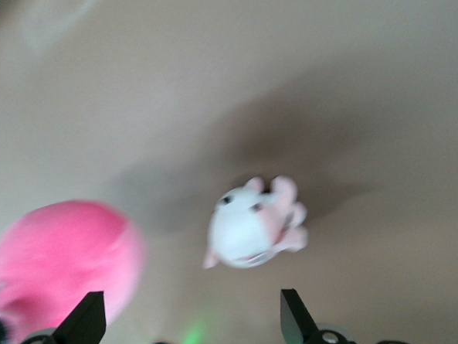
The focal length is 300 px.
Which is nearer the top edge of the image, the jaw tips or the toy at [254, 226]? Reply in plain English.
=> The toy at [254, 226] is closer to the top edge than the jaw tips.
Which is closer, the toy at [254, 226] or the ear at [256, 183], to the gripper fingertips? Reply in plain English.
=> The toy sits closer.
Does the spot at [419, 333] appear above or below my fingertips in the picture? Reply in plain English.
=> The spot at [419, 333] appears below the fingertips in the picture.
